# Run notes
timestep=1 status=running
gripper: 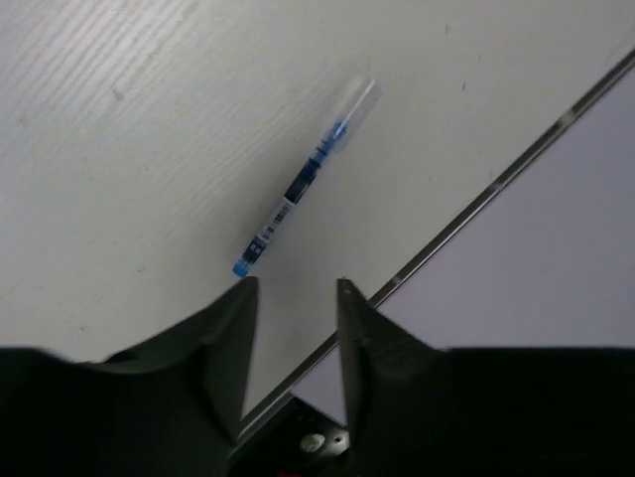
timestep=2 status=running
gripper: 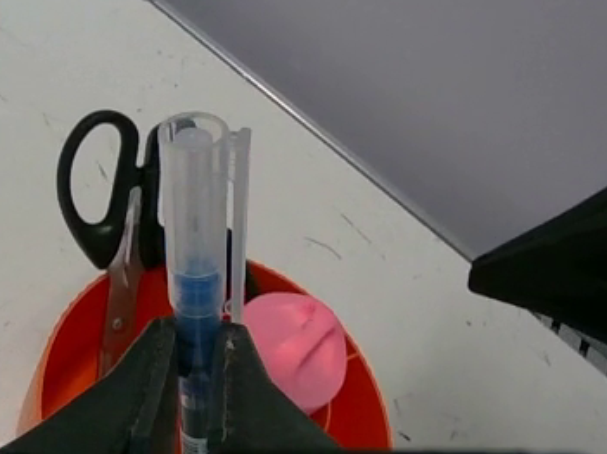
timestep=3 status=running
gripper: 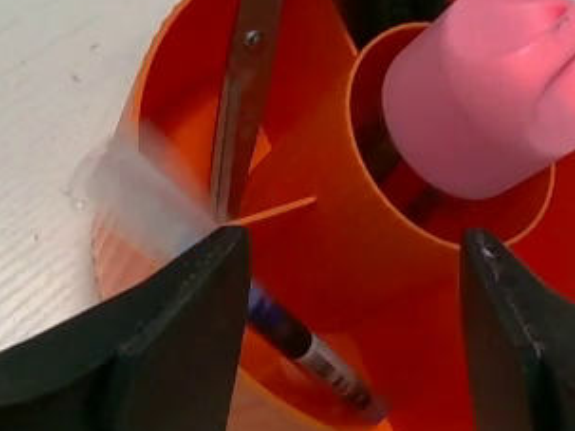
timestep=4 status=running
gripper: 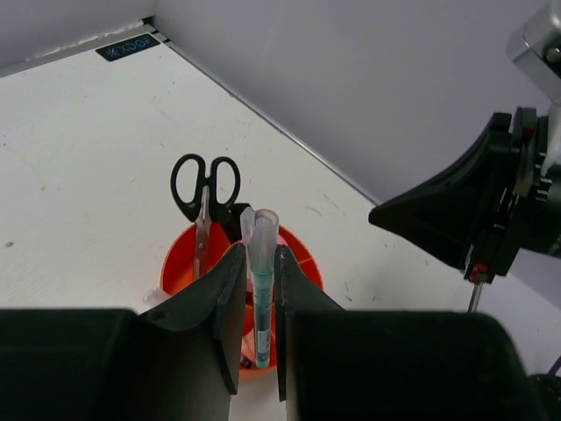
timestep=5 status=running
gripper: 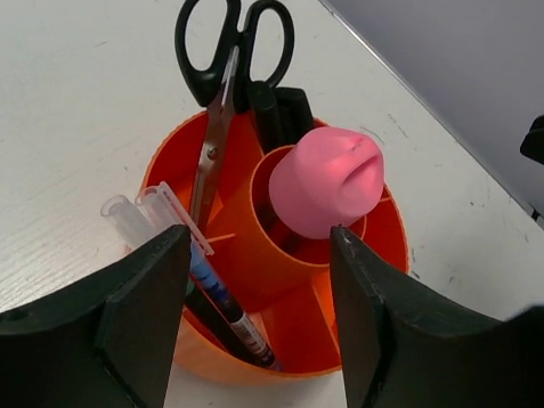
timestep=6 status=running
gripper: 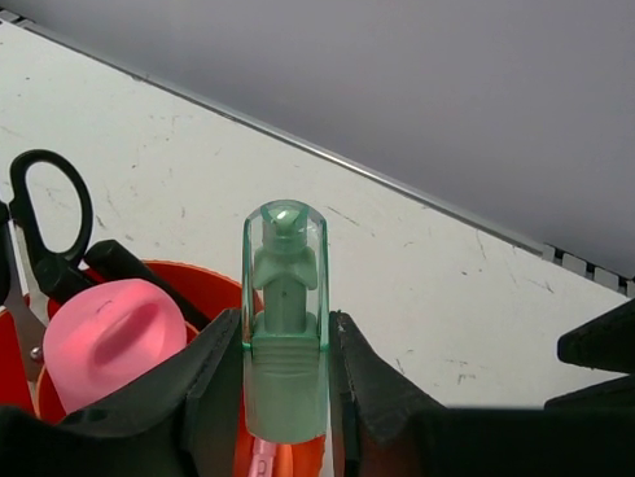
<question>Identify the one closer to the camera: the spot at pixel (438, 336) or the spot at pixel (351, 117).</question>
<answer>The spot at pixel (438, 336).</answer>
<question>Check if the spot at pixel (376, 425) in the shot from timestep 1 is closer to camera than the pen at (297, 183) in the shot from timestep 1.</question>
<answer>Yep.</answer>
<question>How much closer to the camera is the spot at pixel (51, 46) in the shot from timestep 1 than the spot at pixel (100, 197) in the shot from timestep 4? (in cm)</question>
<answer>22 cm.</answer>
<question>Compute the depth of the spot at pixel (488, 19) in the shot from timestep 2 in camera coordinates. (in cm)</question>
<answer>Roughly 51 cm.</answer>
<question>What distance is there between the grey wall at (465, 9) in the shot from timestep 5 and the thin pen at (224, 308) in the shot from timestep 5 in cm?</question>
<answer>Roughly 41 cm.</answer>
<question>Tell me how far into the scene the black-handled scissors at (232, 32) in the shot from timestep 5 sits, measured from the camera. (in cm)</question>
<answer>Roughly 23 cm.</answer>
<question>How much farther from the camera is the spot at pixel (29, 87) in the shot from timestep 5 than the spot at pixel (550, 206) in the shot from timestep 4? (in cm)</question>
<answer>12 cm.</answer>
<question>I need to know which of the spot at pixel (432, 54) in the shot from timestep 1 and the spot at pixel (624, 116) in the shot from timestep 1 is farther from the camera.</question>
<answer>The spot at pixel (624, 116) in the shot from timestep 1.</answer>
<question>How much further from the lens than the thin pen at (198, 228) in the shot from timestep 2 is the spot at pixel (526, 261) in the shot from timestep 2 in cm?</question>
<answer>Roughly 14 cm.</answer>
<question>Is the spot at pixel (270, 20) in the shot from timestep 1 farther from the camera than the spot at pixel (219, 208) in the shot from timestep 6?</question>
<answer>Nope.</answer>
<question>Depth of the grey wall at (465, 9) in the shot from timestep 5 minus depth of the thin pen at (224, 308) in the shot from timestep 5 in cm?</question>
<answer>Roughly 24 cm.</answer>
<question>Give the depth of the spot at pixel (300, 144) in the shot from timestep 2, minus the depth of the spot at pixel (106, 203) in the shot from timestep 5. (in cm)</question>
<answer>23 cm.</answer>
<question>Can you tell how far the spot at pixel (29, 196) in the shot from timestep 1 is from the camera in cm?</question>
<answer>Roughly 21 cm.</answer>
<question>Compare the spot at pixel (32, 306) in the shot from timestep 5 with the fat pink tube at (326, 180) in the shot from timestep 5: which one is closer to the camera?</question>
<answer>The spot at pixel (32, 306) in the shot from timestep 5.</answer>
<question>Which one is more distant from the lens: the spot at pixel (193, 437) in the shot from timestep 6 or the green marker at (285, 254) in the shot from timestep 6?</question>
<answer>The green marker at (285, 254) in the shot from timestep 6.</answer>
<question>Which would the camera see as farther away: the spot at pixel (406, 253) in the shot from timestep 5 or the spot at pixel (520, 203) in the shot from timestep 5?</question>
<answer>The spot at pixel (520, 203) in the shot from timestep 5.</answer>
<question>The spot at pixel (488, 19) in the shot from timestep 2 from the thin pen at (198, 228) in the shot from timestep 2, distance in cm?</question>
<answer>Roughly 44 cm.</answer>
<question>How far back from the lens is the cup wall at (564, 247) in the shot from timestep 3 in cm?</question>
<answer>Roughly 24 cm.</answer>
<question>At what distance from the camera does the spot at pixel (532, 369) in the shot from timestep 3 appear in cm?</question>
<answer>Roughly 8 cm.</answer>
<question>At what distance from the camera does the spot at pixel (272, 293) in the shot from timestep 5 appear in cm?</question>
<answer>Roughly 23 cm.</answer>
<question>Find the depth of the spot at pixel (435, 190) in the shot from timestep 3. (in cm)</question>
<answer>Roughly 18 cm.</answer>
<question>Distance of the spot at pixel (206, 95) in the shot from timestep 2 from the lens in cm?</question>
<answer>Roughly 51 cm.</answer>
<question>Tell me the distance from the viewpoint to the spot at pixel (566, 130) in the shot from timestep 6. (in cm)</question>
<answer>Roughly 42 cm.</answer>
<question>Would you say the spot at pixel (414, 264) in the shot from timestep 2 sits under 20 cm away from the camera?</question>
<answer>Nope.</answer>
